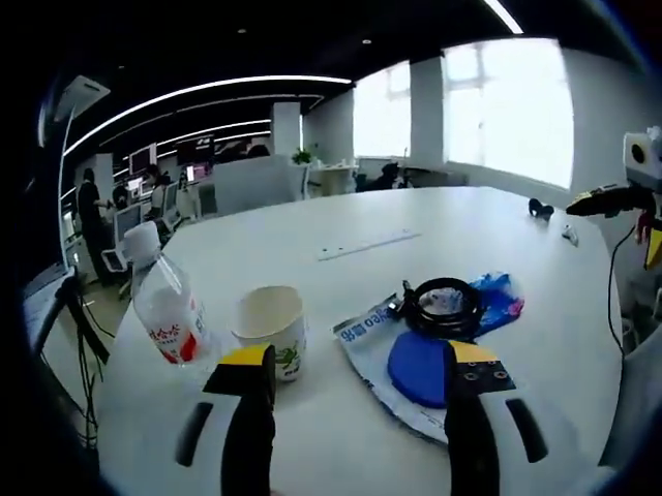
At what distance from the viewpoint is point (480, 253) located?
1.461 ft

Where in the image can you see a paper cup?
(271, 329)

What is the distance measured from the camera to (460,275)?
0.367 m

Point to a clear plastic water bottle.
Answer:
(168,313)

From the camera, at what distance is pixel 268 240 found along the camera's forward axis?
54.0 cm

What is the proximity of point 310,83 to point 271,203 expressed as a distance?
15.030ft

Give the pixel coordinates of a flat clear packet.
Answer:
(369, 357)

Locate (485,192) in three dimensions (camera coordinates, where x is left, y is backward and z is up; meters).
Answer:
(-0.935, -1.293, 0.437)

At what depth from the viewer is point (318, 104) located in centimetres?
502.4

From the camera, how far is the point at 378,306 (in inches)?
10.56

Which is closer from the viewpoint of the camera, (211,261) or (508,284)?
(508,284)

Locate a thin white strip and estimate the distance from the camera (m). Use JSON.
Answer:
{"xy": [369, 246], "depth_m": 0.486}

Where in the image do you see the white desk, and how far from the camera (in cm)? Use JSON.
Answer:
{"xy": [455, 222], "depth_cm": 64.6}

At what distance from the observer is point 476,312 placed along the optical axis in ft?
0.769

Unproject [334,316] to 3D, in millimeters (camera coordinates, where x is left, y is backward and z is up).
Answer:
(24, -286, -83)

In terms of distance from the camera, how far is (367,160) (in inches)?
109.94

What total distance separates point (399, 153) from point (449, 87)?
1409mm

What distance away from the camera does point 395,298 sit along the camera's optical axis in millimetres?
282

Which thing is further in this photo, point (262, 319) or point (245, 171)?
point (245, 171)

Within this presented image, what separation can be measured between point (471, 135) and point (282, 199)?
7.807ft

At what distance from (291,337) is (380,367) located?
0.319 ft

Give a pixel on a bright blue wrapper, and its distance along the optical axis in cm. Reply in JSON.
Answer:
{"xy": [494, 297], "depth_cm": 28.0}

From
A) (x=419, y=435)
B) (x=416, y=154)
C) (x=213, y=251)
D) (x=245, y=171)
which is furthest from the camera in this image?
(x=416, y=154)
